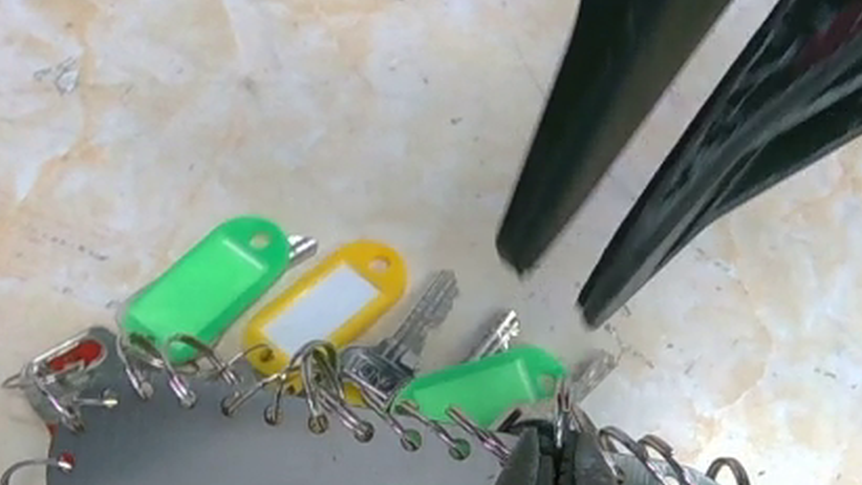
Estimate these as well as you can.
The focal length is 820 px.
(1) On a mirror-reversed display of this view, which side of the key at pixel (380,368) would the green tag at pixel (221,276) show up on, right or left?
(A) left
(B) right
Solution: B
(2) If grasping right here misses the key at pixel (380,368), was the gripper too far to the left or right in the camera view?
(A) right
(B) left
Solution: A
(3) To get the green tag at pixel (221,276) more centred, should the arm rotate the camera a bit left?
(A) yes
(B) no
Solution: A
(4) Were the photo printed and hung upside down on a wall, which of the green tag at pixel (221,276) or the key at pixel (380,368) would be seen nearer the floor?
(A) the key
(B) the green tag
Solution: B
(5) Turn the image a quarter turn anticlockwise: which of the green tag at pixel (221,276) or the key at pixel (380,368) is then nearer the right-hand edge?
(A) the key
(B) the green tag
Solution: A
